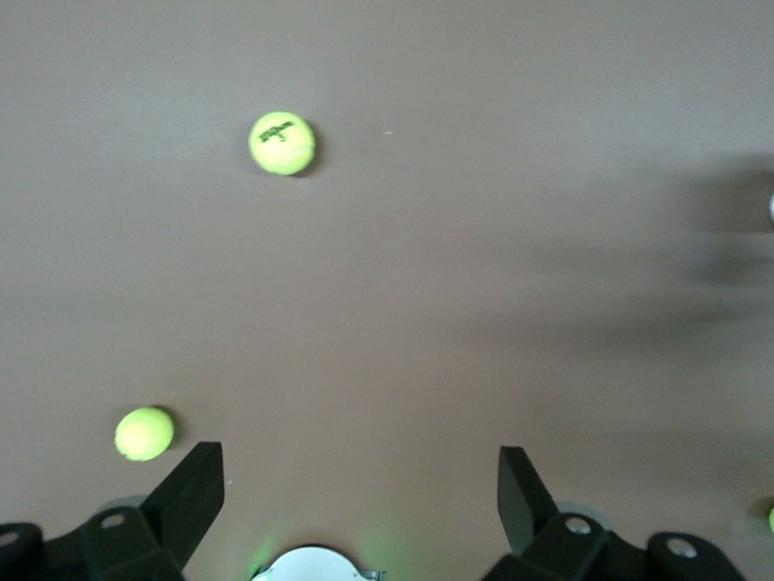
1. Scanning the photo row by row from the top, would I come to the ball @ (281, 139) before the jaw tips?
Yes.
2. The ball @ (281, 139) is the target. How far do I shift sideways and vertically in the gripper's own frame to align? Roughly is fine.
11 centimeters to the left, 20 centimeters up.
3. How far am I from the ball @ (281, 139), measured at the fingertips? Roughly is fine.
About 43 centimeters.
